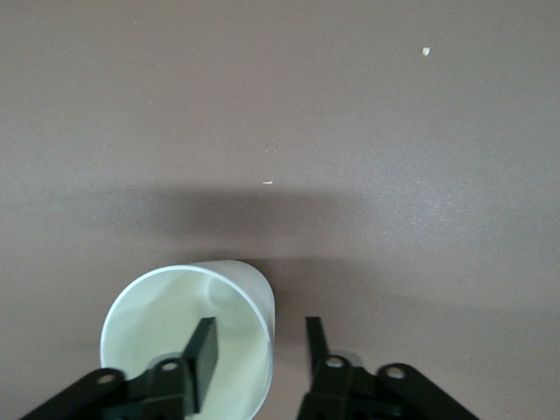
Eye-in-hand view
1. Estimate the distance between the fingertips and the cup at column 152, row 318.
Measured from the fingertips, the cup at column 152, row 318 is 58 millimetres away.
